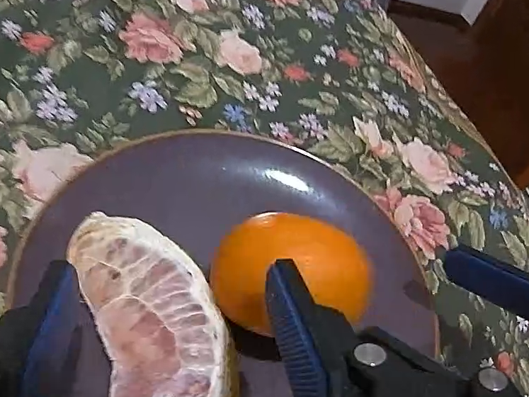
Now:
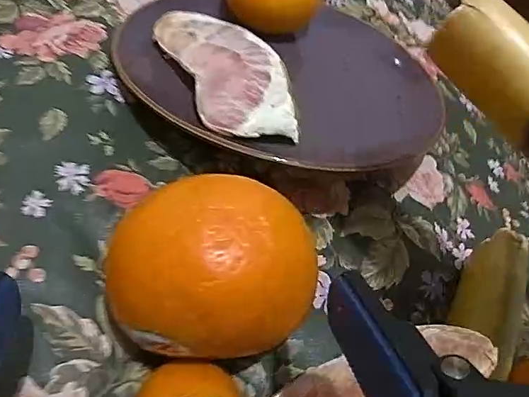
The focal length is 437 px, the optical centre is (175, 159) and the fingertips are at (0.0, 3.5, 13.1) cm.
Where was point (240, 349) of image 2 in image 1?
out of view
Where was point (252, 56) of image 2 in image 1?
[189, 343]
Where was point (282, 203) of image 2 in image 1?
out of view
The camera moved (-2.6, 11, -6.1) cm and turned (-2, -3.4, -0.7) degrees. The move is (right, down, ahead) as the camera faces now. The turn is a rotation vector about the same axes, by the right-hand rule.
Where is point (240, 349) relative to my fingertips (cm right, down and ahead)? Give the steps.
Match in image 1: out of view, so can't triangulate
Estimated depth ≈ 11.5 cm
Right of the camera ≈ 1.8 cm
Down from the camera ≈ 5.4 cm
From the fingertips = (right, down, depth) − fingertips = (1.8, 5.4, 11.5) − (0.0, 3.5, 13.1) = (1.8, 1.9, -1.6) cm
Between the fingers? maybe
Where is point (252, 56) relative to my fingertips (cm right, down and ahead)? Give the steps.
Match in image 1: (189, 343)
Lens distortion: large, but it has little effect on this depth
Corrected for the turn = (189, 343) rotated by (2, 3.4, 0.7) degrees = (213, 326)
Shift in y = 326 − 56 = 270 px
Pixels from centre = 326 − 159 = 167 px
Depth = (focal length × move down − pixels from centre × move ahead) ÷ shift = (437 × 11 − 167 × (-6.1)) ÷ 270 = (4807 − (-1018.7)) ÷ 270 = 5825.7 ÷ 270 = 21.6 cm
Right of the camera ≈ 3.9 cm
Down from the camera ≈ -5.3 cm
From the fingertips = (right, down, depth) − fingertips = (3.9, -5.3, 21.6) − (0.0, 3.5, 13.1) = (3.9, -8.8, 8.5) cm
Between the fingers? no
